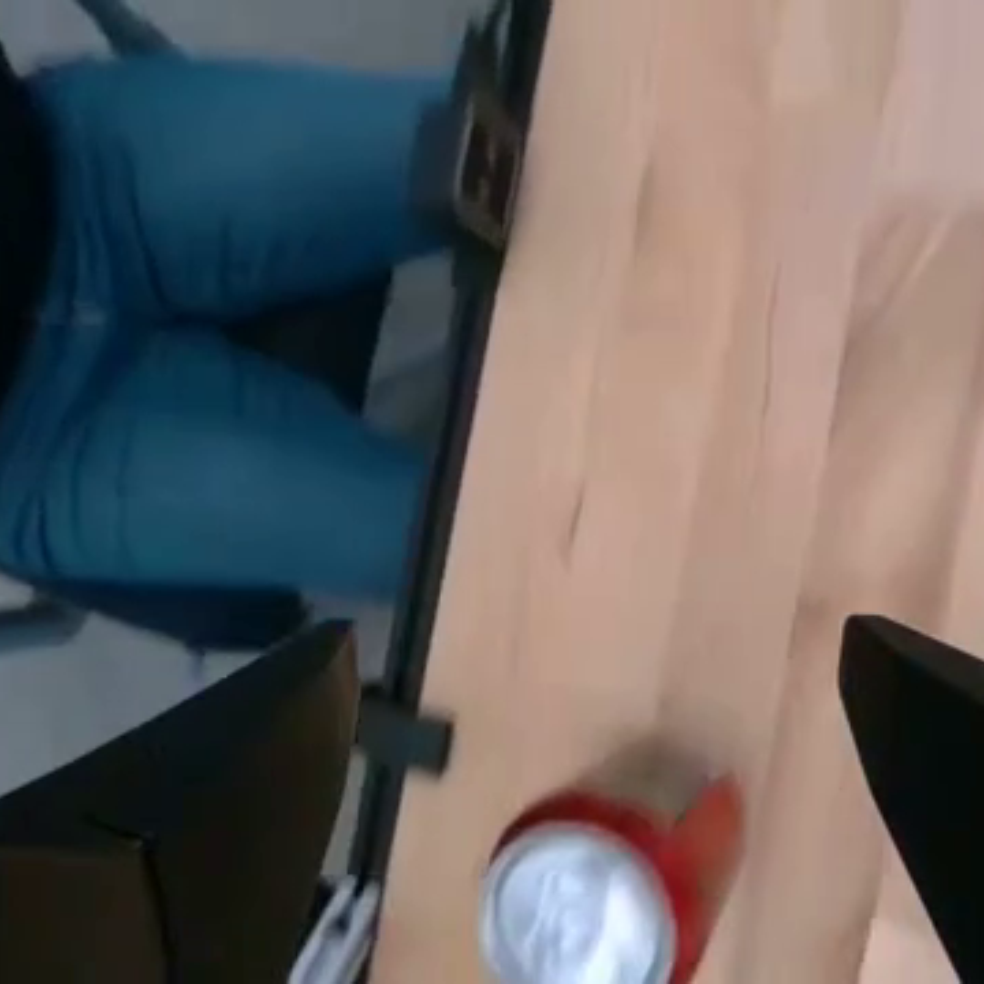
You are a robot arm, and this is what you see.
1. Is the pointing axis of your fingers within 5 cm of the can seen at column 589, row 876?
[A] Yes [B] No
B
2. How far is it, along the gripper's heading, from the fingertips to the can seen at column 589, row 876?
[A] 60.1 cm [B] 31.2 cm [C] 16.2 cm [D] 8.4 cm
D
